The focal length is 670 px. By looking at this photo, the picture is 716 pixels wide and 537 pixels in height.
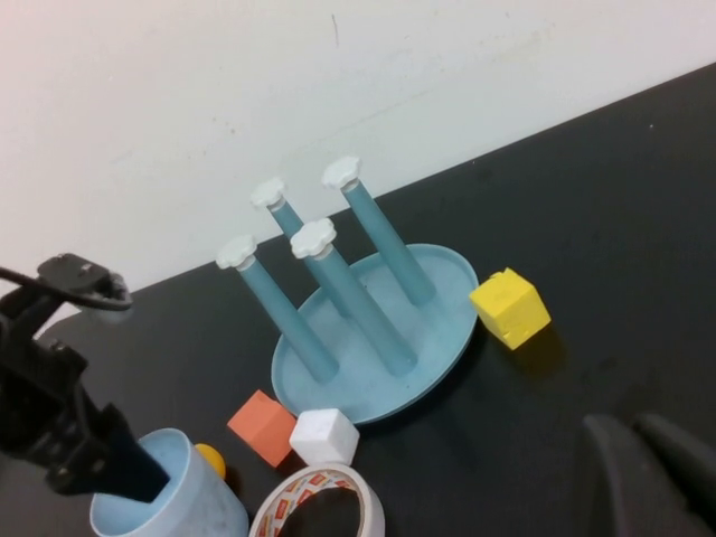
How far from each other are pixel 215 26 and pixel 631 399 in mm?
396

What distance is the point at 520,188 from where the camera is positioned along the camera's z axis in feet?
1.606

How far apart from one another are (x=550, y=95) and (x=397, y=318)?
0.707ft

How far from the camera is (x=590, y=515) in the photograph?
0.336ft

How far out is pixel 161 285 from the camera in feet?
2.207

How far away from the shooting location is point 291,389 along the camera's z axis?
448mm

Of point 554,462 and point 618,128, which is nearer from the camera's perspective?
point 554,462

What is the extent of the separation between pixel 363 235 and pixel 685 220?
0.247 meters

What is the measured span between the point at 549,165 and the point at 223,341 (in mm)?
288

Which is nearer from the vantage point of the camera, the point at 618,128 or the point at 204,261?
the point at 618,128

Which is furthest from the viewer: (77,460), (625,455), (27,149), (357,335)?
(27,149)

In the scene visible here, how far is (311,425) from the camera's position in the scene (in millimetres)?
378

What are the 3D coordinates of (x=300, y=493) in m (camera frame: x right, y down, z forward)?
(-0.027, 0.120, 0.374)

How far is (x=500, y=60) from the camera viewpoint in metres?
0.505

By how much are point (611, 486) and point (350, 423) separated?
0.304 meters

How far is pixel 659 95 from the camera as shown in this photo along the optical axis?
485 mm

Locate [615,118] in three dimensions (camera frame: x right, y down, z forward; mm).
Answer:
(192, -115, 491)

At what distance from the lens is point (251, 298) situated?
1.896ft

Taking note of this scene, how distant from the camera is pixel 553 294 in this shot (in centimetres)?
40.1

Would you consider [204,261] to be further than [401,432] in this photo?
Yes

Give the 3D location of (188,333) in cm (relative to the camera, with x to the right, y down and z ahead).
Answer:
(-13.9, 5.0, 58.5)

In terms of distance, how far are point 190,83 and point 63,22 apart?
10.7cm

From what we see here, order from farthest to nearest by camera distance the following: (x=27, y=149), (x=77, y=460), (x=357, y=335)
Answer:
(x=27, y=149) → (x=357, y=335) → (x=77, y=460)
